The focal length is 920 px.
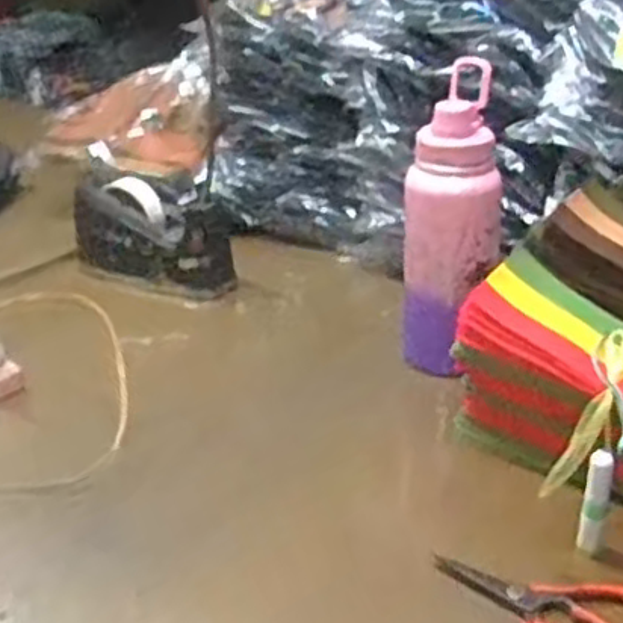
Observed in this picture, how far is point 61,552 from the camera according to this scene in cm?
70.5

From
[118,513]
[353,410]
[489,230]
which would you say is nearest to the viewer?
[118,513]

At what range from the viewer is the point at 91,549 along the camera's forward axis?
0.709 meters

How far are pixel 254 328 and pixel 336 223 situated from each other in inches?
6.70

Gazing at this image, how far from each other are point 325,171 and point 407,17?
25.9 centimetres

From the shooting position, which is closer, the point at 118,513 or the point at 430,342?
the point at 118,513

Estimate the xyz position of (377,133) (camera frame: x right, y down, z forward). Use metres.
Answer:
(0.076, -0.203, 1.039)

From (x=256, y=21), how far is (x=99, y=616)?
2.320 ft

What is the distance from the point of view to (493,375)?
745mm

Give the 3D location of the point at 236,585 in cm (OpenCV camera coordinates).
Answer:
(-5.2, 19.5, 67.0)

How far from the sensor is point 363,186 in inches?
42.37

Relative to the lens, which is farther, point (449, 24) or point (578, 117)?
point (449, 24)

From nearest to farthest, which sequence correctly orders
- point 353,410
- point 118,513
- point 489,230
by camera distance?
point 118,513 → point 489,230 → point 353,410

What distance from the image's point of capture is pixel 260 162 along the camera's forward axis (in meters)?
1.195

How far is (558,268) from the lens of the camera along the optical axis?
0.782 metres

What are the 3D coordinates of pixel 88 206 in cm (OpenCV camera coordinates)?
(-26.3, -12.7, 112.8)

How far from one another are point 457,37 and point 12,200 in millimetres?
739

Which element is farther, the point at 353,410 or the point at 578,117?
the point at 353,410

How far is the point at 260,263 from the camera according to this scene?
120.7cm

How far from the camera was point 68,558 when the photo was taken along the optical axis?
0.698m

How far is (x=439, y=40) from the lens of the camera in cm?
91.2

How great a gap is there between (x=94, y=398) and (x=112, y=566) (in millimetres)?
246

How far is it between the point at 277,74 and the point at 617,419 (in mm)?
637
